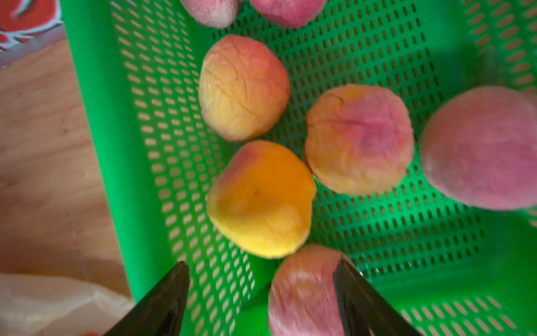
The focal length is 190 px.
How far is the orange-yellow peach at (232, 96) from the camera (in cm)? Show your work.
Actual size: about 6.3 cm
Opposite edges: (208, 125), (272, 52)
Apparent size = sqrt((272 - 208)^2 + (125 - 52)^2) = 97 px
Distance = focal length * actual size / apparent size = 190 * 6.3 / 97 = 12.3 cm
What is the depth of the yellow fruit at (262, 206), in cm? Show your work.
Actual size: about 6.4 cm
Opposite edges: (236, 244), (298, 158)
Apparent size = sqrt((298 - 236)^2 + (244 - 158)^2) = 106 px
Distance = focal length * actual size / apparent size = 190 * 6.4 / 106 = 11.5 cm
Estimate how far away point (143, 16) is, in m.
0.137
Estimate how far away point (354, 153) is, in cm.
10.7
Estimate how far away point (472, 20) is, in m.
0.139
